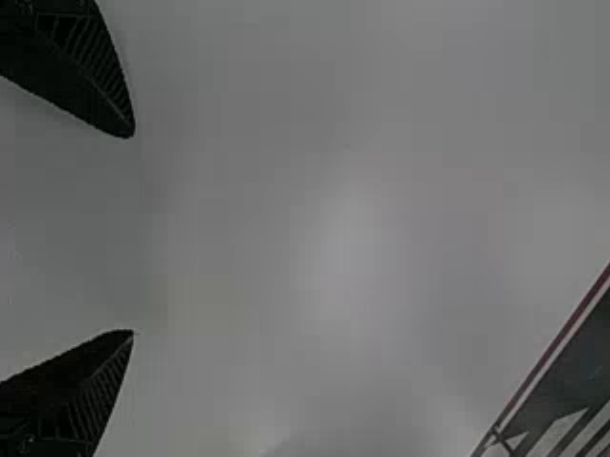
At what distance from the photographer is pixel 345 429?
0.410 metres

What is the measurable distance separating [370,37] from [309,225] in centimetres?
10.6

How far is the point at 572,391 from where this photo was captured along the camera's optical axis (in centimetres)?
348.2

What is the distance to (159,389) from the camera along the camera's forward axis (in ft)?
0.878

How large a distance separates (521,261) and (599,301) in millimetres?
2979

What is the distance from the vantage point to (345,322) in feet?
1.028

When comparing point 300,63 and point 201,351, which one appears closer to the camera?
point 300,63

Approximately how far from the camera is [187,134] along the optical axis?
18.6 centimetres

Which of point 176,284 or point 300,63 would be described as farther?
point 176,284

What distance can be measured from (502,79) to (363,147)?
0.097 m

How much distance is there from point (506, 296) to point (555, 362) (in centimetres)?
316.0

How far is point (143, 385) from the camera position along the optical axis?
0.259m

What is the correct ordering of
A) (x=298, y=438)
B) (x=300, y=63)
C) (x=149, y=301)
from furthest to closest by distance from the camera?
(x=298, y=438) → (x=149, y=301) → (x=300, y=63)

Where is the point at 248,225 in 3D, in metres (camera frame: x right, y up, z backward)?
(-0.031, 0.002, -0.227)

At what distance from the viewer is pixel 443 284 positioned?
0.340 m

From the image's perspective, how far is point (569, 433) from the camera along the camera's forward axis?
403.9 centimetres

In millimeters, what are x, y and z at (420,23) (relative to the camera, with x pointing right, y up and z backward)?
(57, 102, -205)

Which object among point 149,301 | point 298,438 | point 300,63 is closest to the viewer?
point 300,63

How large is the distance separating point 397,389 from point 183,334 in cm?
24.6

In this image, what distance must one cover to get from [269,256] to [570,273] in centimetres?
35.3

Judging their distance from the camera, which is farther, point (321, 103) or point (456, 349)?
point (456, 349)

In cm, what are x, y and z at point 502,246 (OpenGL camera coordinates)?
(16.5, -1.5, -34.7)

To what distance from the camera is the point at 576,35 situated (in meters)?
0.253
